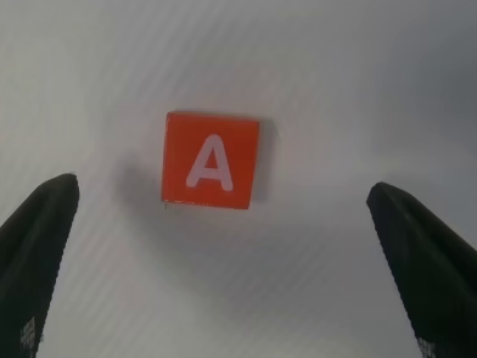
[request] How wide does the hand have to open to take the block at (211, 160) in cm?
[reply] 3.0cm.
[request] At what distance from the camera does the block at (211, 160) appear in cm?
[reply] 12.8cm.
